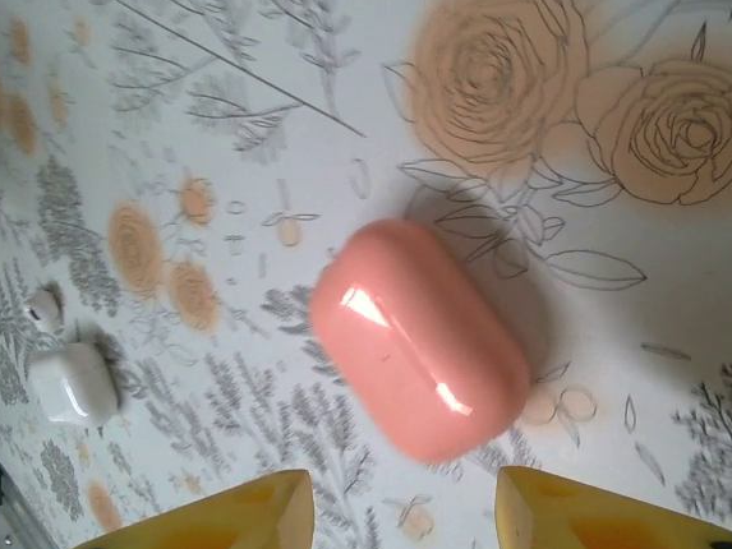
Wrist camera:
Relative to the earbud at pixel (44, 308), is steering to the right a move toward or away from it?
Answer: away from
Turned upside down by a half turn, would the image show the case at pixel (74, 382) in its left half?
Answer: no
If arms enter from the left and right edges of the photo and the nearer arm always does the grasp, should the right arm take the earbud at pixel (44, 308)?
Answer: no
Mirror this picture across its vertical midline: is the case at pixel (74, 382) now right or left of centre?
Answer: right
